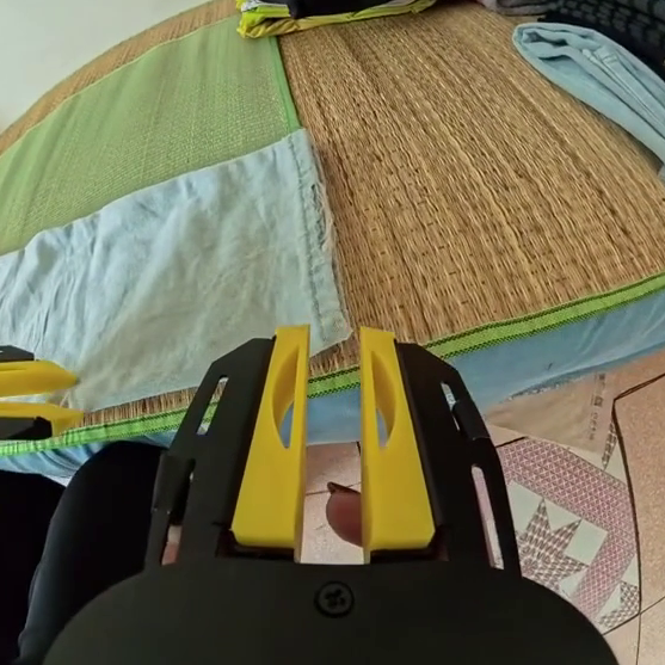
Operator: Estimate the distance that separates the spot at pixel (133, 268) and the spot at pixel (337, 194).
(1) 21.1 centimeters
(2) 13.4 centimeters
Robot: 1
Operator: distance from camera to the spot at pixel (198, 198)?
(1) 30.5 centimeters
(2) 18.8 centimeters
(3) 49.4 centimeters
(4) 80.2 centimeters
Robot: 1
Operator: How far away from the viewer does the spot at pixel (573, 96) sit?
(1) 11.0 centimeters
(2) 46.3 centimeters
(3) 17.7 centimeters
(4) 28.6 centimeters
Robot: 4
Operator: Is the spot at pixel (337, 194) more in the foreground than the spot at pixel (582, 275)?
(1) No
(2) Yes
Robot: 1
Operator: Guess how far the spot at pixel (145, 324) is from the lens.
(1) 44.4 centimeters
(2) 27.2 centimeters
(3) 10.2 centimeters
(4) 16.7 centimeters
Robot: 2
